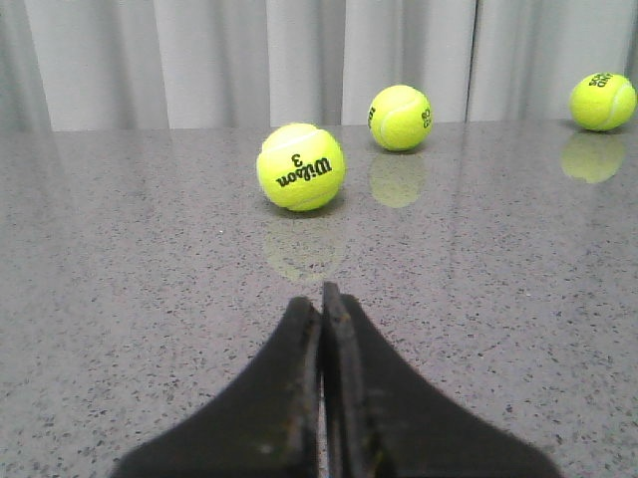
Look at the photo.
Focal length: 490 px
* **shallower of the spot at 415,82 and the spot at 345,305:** spot at 345,305
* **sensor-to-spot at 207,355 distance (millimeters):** 243
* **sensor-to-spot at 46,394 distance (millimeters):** 224
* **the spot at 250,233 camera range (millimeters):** 368
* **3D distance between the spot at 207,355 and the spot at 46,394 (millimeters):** 72
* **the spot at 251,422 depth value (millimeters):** 66
